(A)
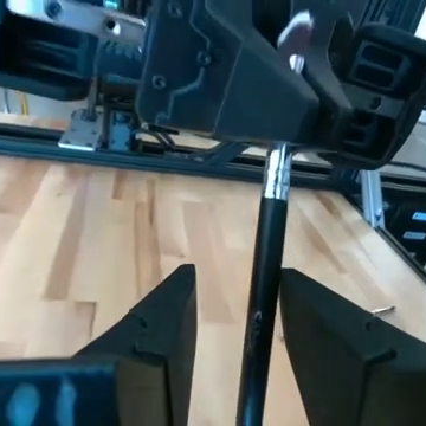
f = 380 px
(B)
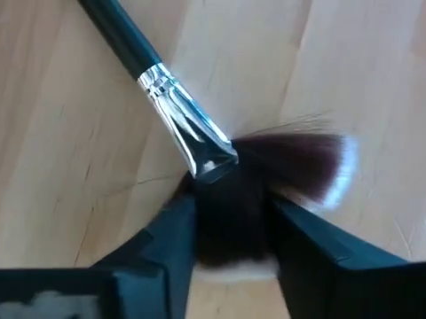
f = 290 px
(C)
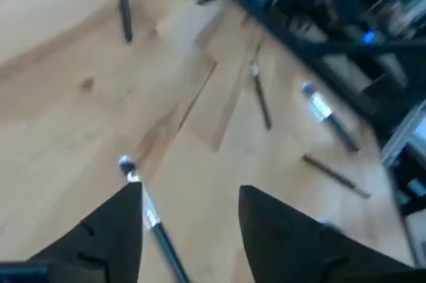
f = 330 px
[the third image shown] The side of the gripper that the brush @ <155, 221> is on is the left.
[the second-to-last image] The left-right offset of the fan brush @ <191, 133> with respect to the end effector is 1.5cm left.
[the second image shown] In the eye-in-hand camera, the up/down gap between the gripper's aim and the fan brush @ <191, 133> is 3.0cm up.
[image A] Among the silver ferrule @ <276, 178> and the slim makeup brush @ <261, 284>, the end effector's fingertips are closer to the slim makeup brush.
